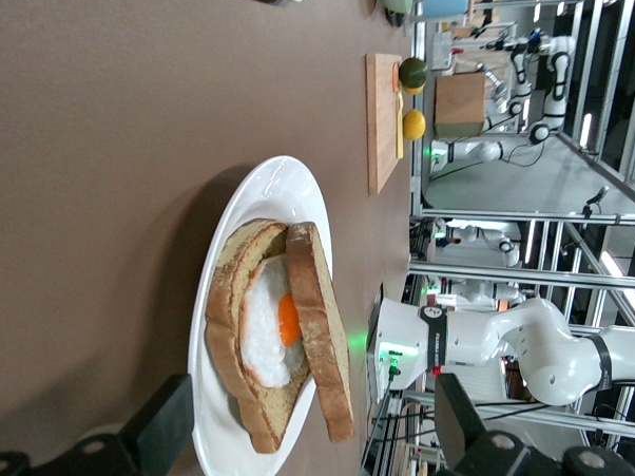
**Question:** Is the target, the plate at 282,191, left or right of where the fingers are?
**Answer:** Left.

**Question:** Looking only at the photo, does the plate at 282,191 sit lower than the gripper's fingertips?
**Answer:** No.

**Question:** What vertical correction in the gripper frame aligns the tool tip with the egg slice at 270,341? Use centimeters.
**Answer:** 2.0 cm down.

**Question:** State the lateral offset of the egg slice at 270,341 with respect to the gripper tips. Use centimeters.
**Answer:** 3.5 cm left.

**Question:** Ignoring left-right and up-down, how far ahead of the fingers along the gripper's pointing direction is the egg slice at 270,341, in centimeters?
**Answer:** 9.8 cm.

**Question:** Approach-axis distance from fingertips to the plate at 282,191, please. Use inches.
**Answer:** 5.6 in.

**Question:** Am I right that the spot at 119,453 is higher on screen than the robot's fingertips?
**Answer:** No.

